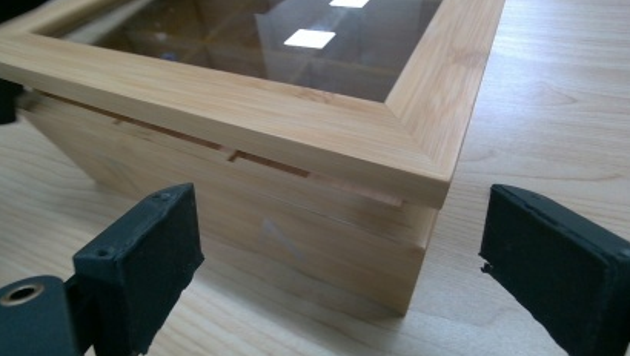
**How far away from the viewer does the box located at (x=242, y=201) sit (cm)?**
That's 15.0 cm.

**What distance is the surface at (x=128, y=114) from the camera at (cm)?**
About 12.3 cm.

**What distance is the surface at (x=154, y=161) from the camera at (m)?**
Depth: 0.163 m.

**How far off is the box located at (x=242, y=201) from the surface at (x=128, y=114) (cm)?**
About 5.7 cm apart.

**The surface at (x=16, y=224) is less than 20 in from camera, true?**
yes

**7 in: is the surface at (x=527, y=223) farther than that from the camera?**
no

